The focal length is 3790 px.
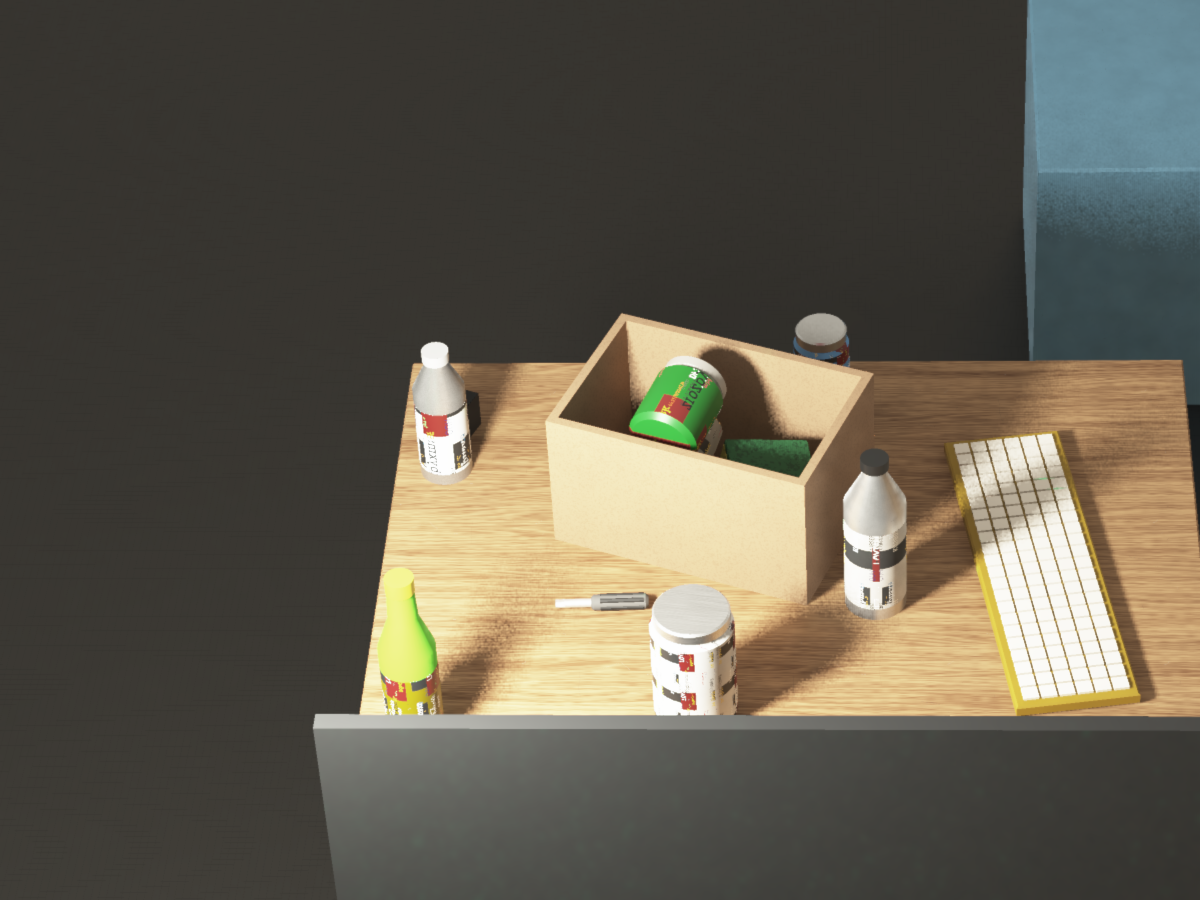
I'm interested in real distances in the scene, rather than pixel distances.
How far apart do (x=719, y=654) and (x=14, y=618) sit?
1.641 metres

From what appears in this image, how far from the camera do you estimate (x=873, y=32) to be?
6.209 metres

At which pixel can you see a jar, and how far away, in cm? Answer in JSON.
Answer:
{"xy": [693, 652], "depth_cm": 385.8}

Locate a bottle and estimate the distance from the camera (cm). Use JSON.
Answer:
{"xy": [441, 418], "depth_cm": 420.8}

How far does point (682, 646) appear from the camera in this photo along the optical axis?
386.0 cm

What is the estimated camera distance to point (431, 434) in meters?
4.226

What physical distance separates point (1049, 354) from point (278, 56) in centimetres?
153.6

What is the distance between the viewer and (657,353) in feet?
13.837

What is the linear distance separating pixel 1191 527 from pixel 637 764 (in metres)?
0.764

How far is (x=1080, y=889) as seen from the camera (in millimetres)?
3827

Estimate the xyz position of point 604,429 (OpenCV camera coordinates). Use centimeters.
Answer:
(0.5, -2.2, 406.4)

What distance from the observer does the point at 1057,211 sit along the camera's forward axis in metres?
5.229

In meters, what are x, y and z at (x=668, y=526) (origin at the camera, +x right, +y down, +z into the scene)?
(0.074, 0.083, 4.101)

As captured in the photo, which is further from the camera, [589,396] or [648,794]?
[589,396]

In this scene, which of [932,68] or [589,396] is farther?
[932,68]

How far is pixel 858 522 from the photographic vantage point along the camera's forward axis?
156.72 inches

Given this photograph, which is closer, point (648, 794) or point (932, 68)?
point (648, 794)

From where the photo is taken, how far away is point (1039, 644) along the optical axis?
3995mm

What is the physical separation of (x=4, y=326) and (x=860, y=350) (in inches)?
50.86
